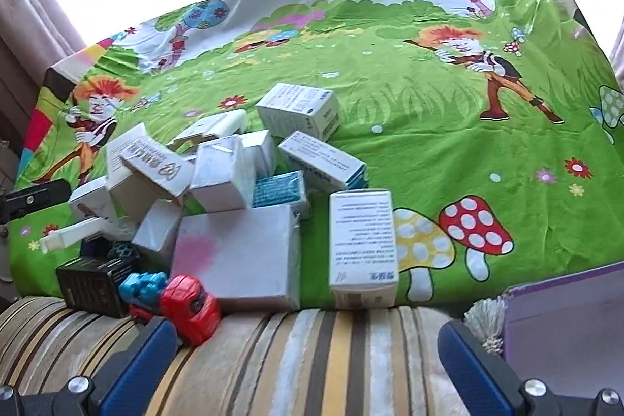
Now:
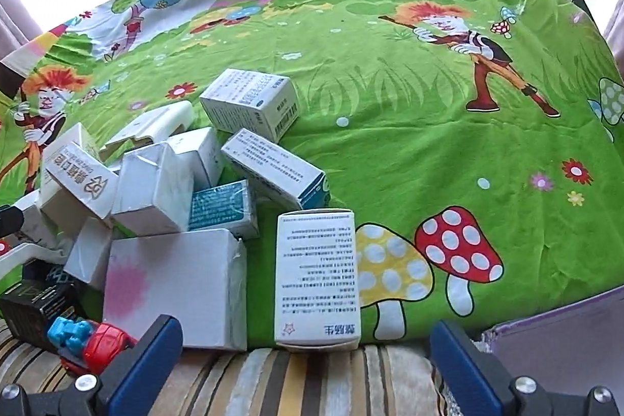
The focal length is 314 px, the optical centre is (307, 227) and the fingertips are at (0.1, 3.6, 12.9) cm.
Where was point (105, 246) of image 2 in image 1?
[175, 221]
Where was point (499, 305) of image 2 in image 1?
[511, 273]
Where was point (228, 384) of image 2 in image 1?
[286, 329]
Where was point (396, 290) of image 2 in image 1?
[424, 259]
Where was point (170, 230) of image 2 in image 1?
[238, 206]
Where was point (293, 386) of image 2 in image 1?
[342, 328]
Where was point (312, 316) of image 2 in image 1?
[360, 266]
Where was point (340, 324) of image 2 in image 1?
[382, 272]
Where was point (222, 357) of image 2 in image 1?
[278, 312]
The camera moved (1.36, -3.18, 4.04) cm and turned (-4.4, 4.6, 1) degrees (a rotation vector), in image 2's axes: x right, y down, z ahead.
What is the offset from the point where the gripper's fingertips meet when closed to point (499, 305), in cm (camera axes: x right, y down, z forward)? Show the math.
Match in image 1: (511, 273)
Lens distortion: too large to triangulate
Depth by eye ≈ 16.2 cm
Right of the camera ≈ 11.8 cm
Down from the camera ≈ 4.8 cm
Offset = (right, down, depth) - fingertips = (11.8, 4.8, 16.2) - (0.1, 3.6, 12.9) = (11.7, 1.2, 3.3) cm
Between the fingers? no
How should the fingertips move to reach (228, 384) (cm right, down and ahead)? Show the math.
Match in image 1: (286, 329)
Lens distortion: too large to triangulate
Depth by eye ≈ 13.7 cm
Right of the camera ≈ -3.9 cm
Down from the camera ≈ 7.8 cm
Offset = (right, down, depth) - fingertips = (-3.9, 7.8, 13.7) - (0.1, 3.6, 12.9) = (-4.0, 4.2, 0.8) cm
Between the fingers? no
